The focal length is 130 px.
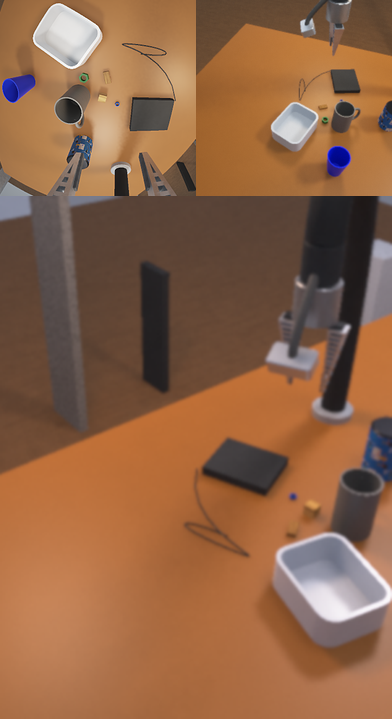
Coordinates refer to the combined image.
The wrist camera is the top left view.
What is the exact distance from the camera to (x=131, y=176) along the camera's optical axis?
1.719 ft

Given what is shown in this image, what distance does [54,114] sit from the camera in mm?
434

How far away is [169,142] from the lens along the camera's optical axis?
42.9cm

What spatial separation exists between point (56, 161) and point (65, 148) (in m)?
0.120

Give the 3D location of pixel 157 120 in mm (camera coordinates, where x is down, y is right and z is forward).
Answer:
(72, 193, 376)

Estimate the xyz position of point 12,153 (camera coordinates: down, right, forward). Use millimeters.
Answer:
(320, -510, 579)

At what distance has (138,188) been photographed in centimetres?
56.8

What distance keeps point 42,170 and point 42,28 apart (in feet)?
2.236

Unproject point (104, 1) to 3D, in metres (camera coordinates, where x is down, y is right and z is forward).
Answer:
(-0.271, 0.014, 0.286)

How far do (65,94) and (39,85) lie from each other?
0.527 ft

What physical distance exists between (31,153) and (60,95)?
1.270ft

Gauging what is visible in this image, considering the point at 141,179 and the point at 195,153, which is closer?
the point at 141,179

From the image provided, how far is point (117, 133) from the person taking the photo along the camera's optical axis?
0.435m

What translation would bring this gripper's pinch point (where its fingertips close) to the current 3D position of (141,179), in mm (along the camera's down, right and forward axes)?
(375, 208, 437)

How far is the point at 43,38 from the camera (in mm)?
330

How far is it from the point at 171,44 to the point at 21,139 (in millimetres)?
712

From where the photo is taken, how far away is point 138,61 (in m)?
0.339

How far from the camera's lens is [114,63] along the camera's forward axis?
35.0 centimetres

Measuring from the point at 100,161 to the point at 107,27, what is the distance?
508 millimetres

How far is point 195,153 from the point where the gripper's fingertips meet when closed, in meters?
2.408

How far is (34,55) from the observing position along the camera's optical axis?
365 millimetres
